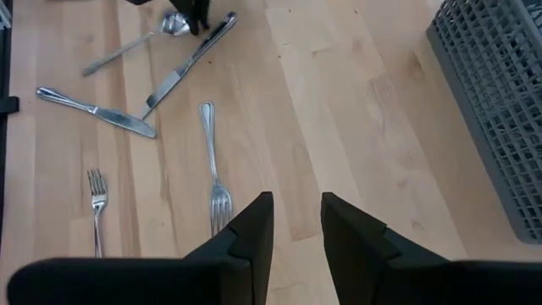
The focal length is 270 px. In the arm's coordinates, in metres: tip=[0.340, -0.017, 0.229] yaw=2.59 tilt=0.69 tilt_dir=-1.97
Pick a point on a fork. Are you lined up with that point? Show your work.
Fork: pixel (221, 197)
Going straight down, the gripper lands at: (305, 230)
Gap right in the image: about -0.105 m
Gap up in the image: about 0.040 m
Image right, in the arm's axes = (cos(yaw), sin(yaw)) = (cos(2.59), sin(2.59)) = (-0.852, 0.524)
Image up, in the arm's axes = (-sin(yaw), cos(yaw)) = (-0.524, -0.852)
Move = gap right * image right + gap up * image up = -0.105 * (-0.852, 0.524) + 0.040 * (-0.524, -0.852) = (0.068, -0.089) m
New position = tip + move = (0.340, -0.017) + (0.068, -0.089) = (0.408, -0.106) m
Length of the move = sqrt(0.068^2 + (-0.089)^2) = 0.112 m
Lined up (within 0.02 m)? 0.112 >= 0.02, so no
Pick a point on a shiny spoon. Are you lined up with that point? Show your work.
Shiny spoon: pixel (174, 26)
Going straight down, the gripper lands at: (305, 230)
Gap right in the image: about -0.198 m
Gap up in the image: about 0.312 m
Image right, in the arm's axes = (cos(yaw), sin(yaw)) = (cos(2.59), sin(2.59)) = (-0.852, 0.524)
Image up, in the arm's axes = (-sin(yaw), cos(yaw)) = (-0.524, -0.852)
Move = gap right * image right + gap up * image up = -0.198 * (-0.852, 0.524) + 0.312 * (-0.524, -0.852) = (0.005, -0.370) m
New position = tip + move = (0.340, -0.017) + (0.005, -0.370) = (0.345, -0.387) m
Length of the move = sqrt(0.005^2 + (-0.370)^2) = 0.370 m
Lined up (within 0.02 m)? 0.370 >= 0.02, so no
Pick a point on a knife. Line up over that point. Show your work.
Knife: pixel (113, 117)
Going straight down, the gripper lands at: (305, 230)
Gap right in the image: about -0.269 m
Gap up in the image: about 0.156 m
Image right, in the arm's axes = (cos(yaw), sin(yaw)) = (cos(2.59), sin(2.59)) = (-0.852, 0.524)
Image up, in the arm's axes = (-sin(yaw), cos(yaw)) = (-0.524, -0.852)
Move = gap right * image right + gap up * image up = -0.269 * (-0.852, 0.524) + 0.156 * (-0.524, -0.852) = (0.147, -0.274) m
New position = tip + move = (0.340, -0.017) + (0.147, -0.274) = (0.487, -0.291) m
Length of the move = sqrt(0.147^2 + (-0.274)^2) = 0.311 m
Lined up already (within 0.02 m)? 0.311 >= 0.02, so no
